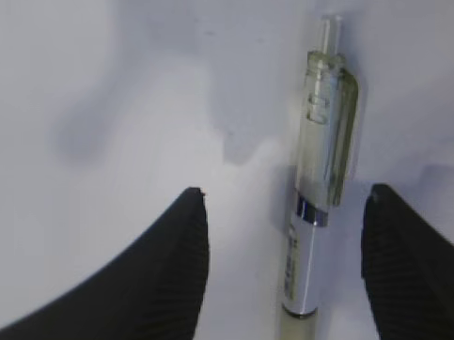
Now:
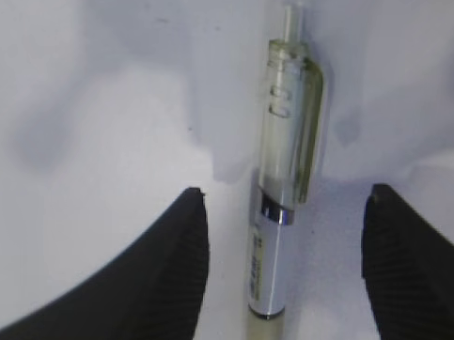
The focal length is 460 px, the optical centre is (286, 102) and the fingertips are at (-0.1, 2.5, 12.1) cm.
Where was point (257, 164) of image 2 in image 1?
[294, 168]
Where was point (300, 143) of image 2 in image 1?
[335, 148]
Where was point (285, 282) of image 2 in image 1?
[318, 282]
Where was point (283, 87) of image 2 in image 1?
[321, 95]
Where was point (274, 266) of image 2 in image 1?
[308, 266]
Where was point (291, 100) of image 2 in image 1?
[328, 108]
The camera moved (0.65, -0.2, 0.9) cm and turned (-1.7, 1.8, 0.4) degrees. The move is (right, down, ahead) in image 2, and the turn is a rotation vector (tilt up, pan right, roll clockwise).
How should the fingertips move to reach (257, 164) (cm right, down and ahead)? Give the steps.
Same point in image 1: (294, 168)
Lens distortion: small
With the camera's turn undone = (294, 168) rotated by (1.7, -1.8, -0.4) degrees = (280, 154)
Disparity in x = 280 − 257 = 23 px
Pixels from centre = 280 − 286 = -6 px
Depth = (focal length × move right − pixels from centre × move ahead) ÷ disparity = (460 × 0.65 − (-6) × 0.9) ÷ 23 = (299 − (-5.4)) ÷ 23 = 304.4 ÷ 23 = 13.2 cm
Right of the camera = (x − centre x) × depth ÷ focal length = (257 − 286) × 13.2 ÷ 460 = -0.8 cm
Down from the camera = (y − centre y) × depth ÷ focal length = (164 − 102) × 13.2 ÷ 460 = 1.8 cm
From the fingertips = (right, down, depth) − fingertips = (-0.8, 1.8, 13.2) − (-0.1, 2.5, 12.1) = (-0.7, -0.7, 1.1) cm
Between the fingers? maybe
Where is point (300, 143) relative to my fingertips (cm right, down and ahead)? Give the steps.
Same point in image 1: (335, 148)
Lens distortion: small
With the camera's turn undone = (335, 148) rotated by (1.7, -1.8, -0.4) degrees = (321, 134)
Disparity in x = 321 − 300 = 21 px
Pixels from centre = 321 − 286 = 35 px
Depth = (focal length × move right − pixels from centre × move ahead) ÷ disparity = (460 × 0.65 − 35 × 0.9) ÷ 21 = (299 − 31.5) ÷ 21 = 267.5 ÷ 21 = 12.7 cm
Right of the camera = (x − centre x) × depth ÷ focal length = (300 − 286) × 12.7 ÷ 460 = 0.4 cm
Down from the camera = (y − centre y) × depth ÷ focal length = (143 − 102) × 12.7 ÷ 460 = 1.1 cm
From the fingertips = (right, down, depth) − fingertips = (0.4, 1.1, 12.7) − (-0.1, 2.5, 12.1) = (0.5, -1.4, 0.6) cm
Between the fingers? maybe
